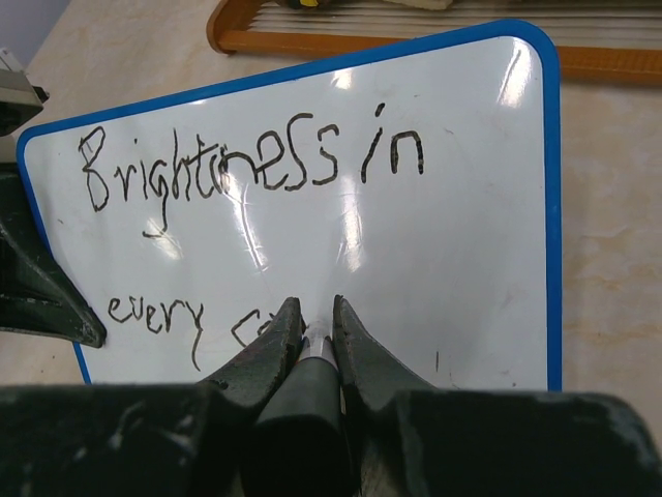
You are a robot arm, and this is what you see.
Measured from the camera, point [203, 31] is 19.9 in away.
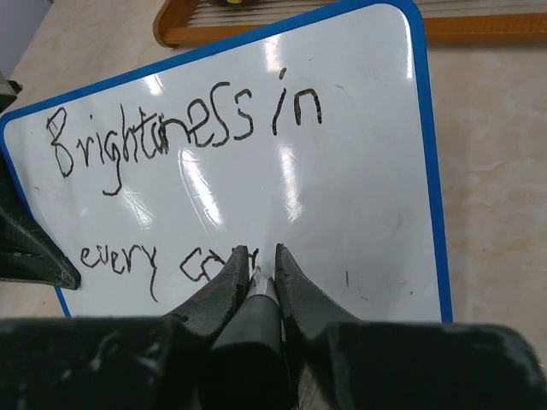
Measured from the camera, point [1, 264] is 10.6 in away.
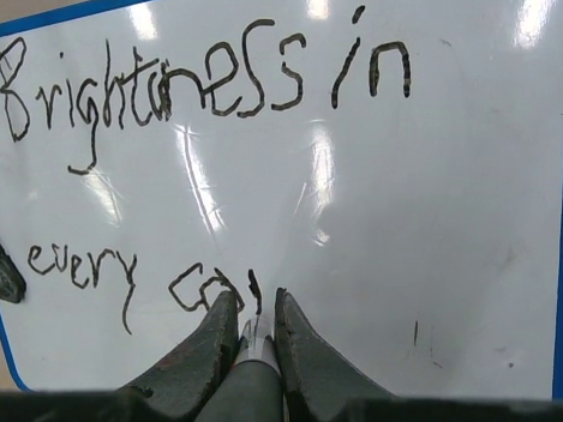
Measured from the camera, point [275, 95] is 7.3 in away.
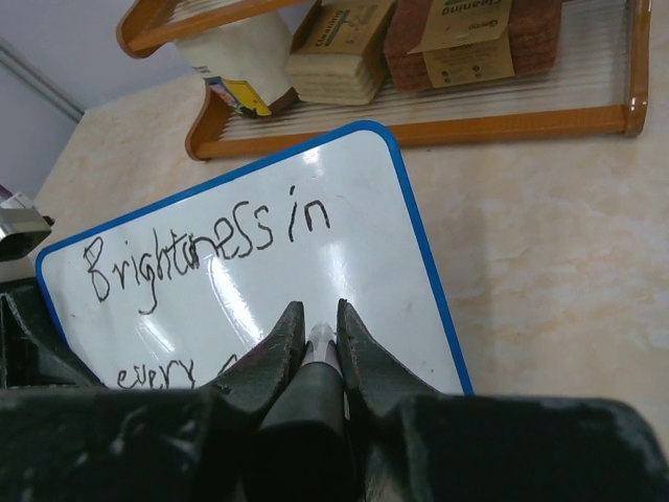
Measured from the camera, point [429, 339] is 9.3 in away.
